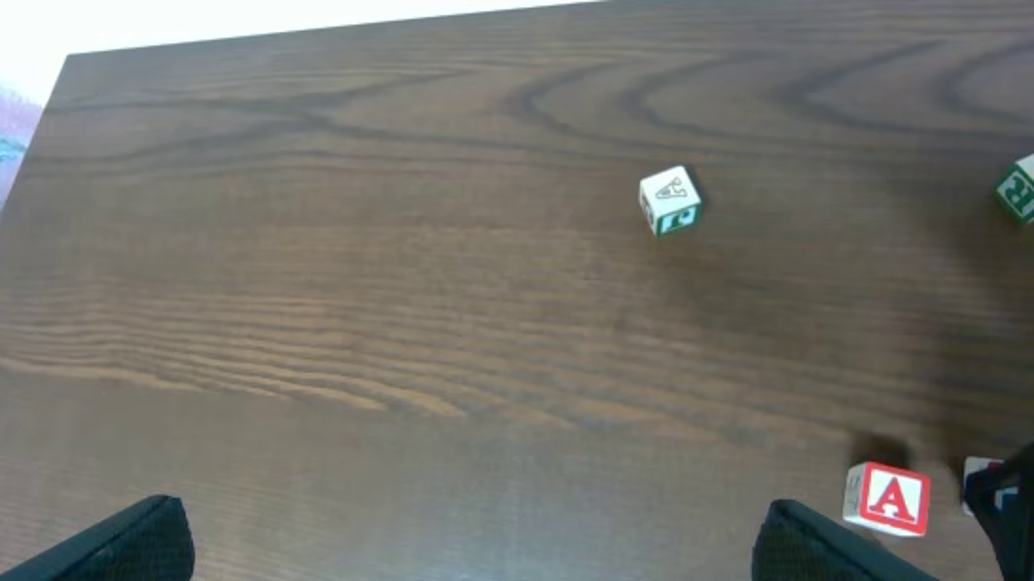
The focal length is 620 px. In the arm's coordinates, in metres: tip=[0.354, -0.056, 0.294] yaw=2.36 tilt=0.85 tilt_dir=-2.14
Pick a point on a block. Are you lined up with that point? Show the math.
Block: at (885, 508)
Where the gripper would land if it went straight down: (582, 544)
Error right in the picture ≈ 0.157 m
Error up in the picture ≈ 0.018 m
Picture right, in the arm's axes = (cos(yaw), sin(yaw)) = (cos(2.36), sin(2.36)) = (-0.710, 0.704)
Picture up, in the arm's axes = (-sin(yaw), cos(yaw)) = (-0.704, -0.710)
Move = error right × picture right + error up × picture up = 0.157 × (-0.710, 0.704) + 0.018 × (-0.704, -0.710) = (-0.124, 0.098) m
Goal = tip + move = (0.354, -0.056) + (-0.124, 0.098) = (0.230, 0.042) m
Length of the move = √((-0.124)² + 0.098²) = 0.158 m
Lined up (within 0.02 m)? 0.158 ≥ 0.02, so no
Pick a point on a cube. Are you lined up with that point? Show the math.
Cube: at (671, 199)
Where the gripper would land if it went straight down: (582, 544)
Error right in the picture ≈ 0.072 m
Error up in the picture ≈ 0.209 m
Picture right, in the arm's axes = (cos(yaw), sin(yaw)) = (cos(2.36), sin(2.36)) = (-0.710, 0.704)
Picture up, in the arm's axes = (-sin(yaw), cos(yaw)) = (-0.704, -0.710)
Move = error right × picture right + error up × picture up = 0.072 × (-0.710, 0.704) + 0.209 × (-0.704, -0.710) = (-0.198, -0.098) m
Goal = tip + move = (0.354, -0.056) + (-0.198, -0.098) = (0.156, -0.154) m
Length of the move = √((-0.198)² + (-0.098)²) = 0.221 m
Lined up (within 0.02 m)? 0.221 ≥ 0.02, so no
